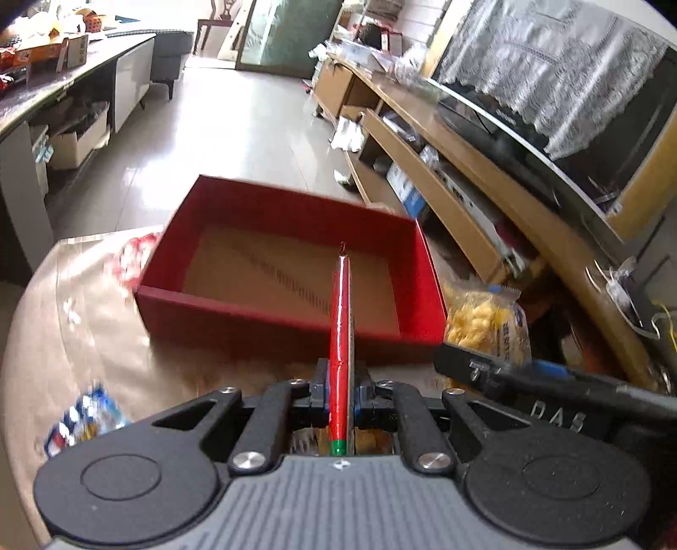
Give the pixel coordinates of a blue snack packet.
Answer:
(80,423)

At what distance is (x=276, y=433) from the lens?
0.07 meters

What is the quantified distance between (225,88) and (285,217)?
67.57 inches

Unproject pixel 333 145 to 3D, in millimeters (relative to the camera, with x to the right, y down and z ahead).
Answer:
(-29, -516, 1014)

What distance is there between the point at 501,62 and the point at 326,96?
90.4 cm

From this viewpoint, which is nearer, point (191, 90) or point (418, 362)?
point (418, 362)

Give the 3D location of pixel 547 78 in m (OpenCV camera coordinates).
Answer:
(0.480, -0.503, 0.483)

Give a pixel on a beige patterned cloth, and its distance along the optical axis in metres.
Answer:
(75, 338), 0.212 metres

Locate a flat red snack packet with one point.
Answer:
(342, 338)

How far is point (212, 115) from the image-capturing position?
118.0 cm

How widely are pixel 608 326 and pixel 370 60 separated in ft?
3.77

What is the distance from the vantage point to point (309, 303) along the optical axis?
1.076ft

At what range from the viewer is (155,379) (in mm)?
225

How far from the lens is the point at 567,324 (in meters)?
0.45

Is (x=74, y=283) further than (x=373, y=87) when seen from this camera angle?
No

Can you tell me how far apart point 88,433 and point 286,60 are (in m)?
2.74

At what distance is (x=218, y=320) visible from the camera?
0.22 meters

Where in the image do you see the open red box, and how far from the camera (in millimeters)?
[262, 314], 225 millimeters

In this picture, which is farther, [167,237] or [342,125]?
[342,125]

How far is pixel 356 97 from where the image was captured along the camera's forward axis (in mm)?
1102

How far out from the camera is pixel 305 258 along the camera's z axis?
1.194 ft
